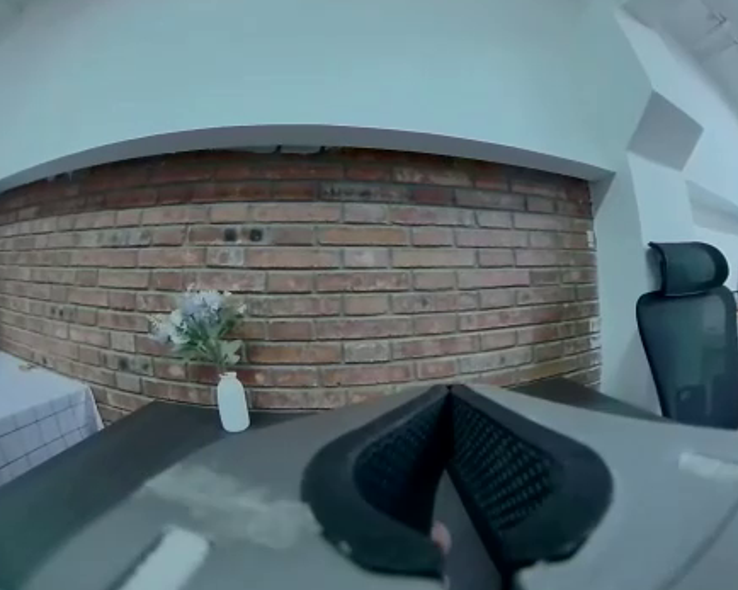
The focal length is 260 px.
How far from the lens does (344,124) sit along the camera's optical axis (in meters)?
0.474

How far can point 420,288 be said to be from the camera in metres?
0.632

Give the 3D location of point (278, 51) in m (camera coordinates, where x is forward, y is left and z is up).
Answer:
(0.457, 0.257, 0.554)

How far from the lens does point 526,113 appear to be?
1.545 feet

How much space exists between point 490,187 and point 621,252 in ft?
1.530

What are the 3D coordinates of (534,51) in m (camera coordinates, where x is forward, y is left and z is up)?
(0.453, -0.464, 0.742)

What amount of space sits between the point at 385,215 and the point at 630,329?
2.607ft

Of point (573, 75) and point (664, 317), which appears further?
point (573, 75)

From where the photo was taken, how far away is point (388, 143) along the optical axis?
53.3 cm

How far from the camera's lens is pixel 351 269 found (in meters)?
0.628

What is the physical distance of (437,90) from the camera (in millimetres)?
466

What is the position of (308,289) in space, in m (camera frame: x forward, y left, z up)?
(0.628, 0.144, 0.011)

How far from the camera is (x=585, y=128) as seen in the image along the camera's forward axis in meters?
0.475

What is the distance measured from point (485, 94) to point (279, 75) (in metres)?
0.500

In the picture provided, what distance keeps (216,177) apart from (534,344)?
3.216 ft

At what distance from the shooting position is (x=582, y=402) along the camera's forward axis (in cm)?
47.6

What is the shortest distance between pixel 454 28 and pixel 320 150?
52.0cm

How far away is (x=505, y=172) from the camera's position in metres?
0.615

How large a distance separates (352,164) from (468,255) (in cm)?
38.7
